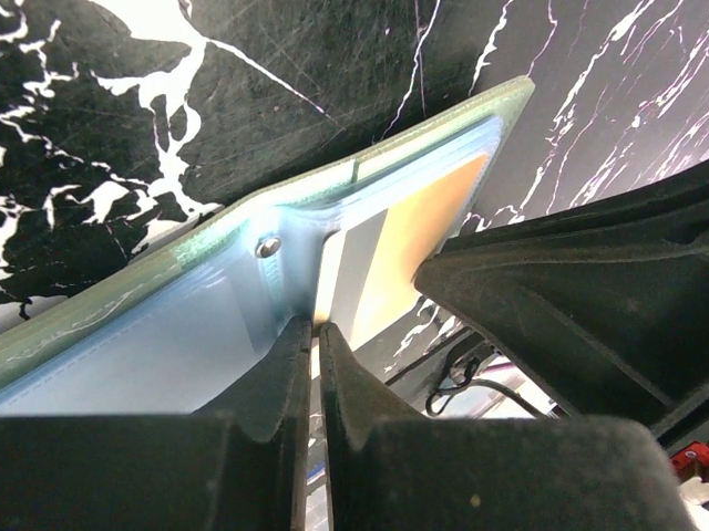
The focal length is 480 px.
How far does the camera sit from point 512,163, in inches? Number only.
7.2
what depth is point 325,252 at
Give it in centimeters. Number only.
11.3
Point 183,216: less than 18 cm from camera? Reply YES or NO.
YES
